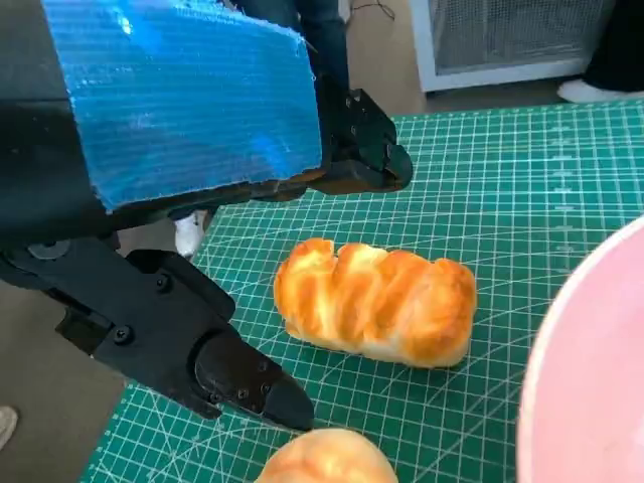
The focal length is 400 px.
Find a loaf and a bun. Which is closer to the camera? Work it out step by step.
Loaf: pixel (377, 303), depth: about 19.7 cm
Bun: pixel (327, 464), depth: about 16.3 cm
Comparison: 16.3 < 19.7
Answer: bun
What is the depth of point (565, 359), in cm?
12.4
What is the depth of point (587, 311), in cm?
12.7
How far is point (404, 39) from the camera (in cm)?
164.8
